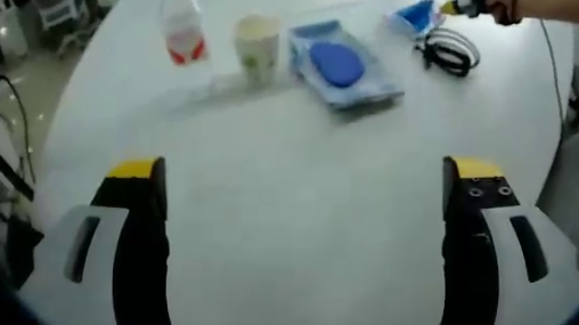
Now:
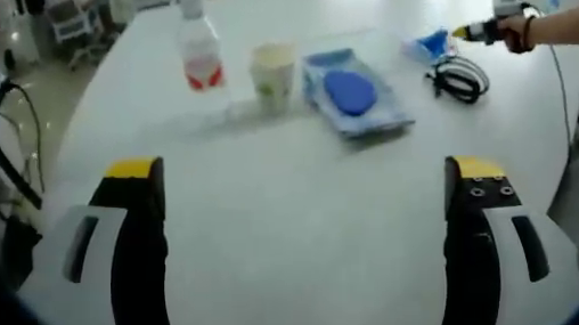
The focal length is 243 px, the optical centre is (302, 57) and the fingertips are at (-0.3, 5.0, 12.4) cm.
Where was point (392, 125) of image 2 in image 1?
[381, 96]
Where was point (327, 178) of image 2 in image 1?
[315, 151]
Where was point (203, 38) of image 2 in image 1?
[184, 10]
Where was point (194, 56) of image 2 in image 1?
[176, 30]
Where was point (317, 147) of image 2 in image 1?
[305, 120]
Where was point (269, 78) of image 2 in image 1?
[253, 49]
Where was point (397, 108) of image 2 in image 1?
[385, 80]
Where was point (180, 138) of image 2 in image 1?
[165, 116]
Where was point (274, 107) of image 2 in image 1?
[259, 79]
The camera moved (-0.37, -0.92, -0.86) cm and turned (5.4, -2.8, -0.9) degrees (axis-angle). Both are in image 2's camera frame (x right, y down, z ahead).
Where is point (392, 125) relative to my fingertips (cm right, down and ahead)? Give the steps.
In image 1: (381, 96)
Lens distortion: small
With the camera's turn undone = (381, 96) rotated by (-5.4, 2.8, 0.9) degrees = (395, 122)
Disparity in x = 395 - 392 = 3 px, too small to triangulate
Depth: about 28.4 cm
Right of the camera: about 11.4 cm
Down from the camera: about 8.5 cm
Offset = (right, down, depth) - fingertips = (11.4, 8.5, 28.4) - (-0.3, 5.0, 12.4) = (11.7, 3.5, 16.0) cm
Is that point where the fingertips would close? no
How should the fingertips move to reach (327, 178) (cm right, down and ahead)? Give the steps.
In image 1: (315, 151)
Lens distortion: too large to triangulate
Depth: about 23.7 cm
Right of the camera: about 2.7 cm
Down from the camera: about 13.0 cm
Offset = (right, down, depth) - fingertips = (2.7, 13.0, 23.7) - (-0.3, 5.0, 12.4) = (3.0, 8.0, 11.3) cm
Is that point where the fingertips would close? no
